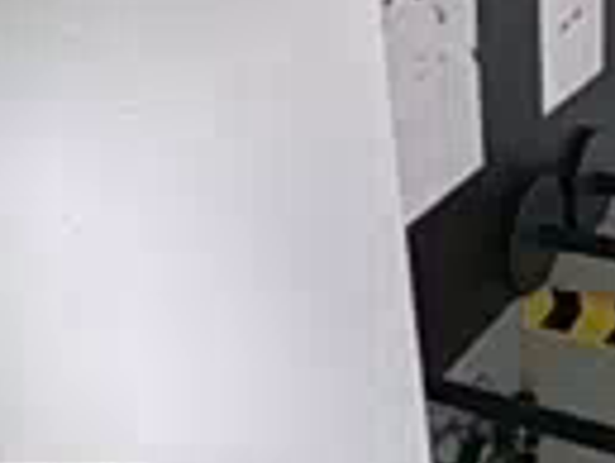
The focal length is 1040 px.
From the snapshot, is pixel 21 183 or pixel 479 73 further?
pixel 479 73

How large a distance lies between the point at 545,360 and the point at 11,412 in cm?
247.6

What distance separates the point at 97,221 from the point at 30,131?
0.191ft

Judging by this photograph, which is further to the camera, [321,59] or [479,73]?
[479,73]

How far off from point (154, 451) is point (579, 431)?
1409mm

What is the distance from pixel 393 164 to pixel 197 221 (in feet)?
0.564

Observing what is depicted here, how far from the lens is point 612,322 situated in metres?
2.637

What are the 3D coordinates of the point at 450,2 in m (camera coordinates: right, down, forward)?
(0.304, -0.487, 2.170)

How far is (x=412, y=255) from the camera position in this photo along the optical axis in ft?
7.430

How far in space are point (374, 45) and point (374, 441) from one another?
281mm

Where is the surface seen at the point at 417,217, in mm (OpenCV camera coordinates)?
(241, -31, 2244)

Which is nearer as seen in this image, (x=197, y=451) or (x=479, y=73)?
(x=197, y=451)

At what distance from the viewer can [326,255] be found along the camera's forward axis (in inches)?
25.68

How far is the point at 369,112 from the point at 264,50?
0.355ft

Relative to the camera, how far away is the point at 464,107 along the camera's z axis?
2312mm

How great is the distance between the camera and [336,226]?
0.655 m

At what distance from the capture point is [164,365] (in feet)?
1.842

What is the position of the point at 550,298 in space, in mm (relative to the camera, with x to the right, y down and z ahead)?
(663, 184, 2773)

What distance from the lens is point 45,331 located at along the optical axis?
1.632 ft

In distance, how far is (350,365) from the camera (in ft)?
2.298

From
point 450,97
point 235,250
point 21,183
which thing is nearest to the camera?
point 21,183

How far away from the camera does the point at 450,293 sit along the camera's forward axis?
2435 mm

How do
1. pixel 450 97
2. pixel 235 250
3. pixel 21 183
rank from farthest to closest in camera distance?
1. pixel 450 97
2. pixel 235 250
3. pixel 21 183
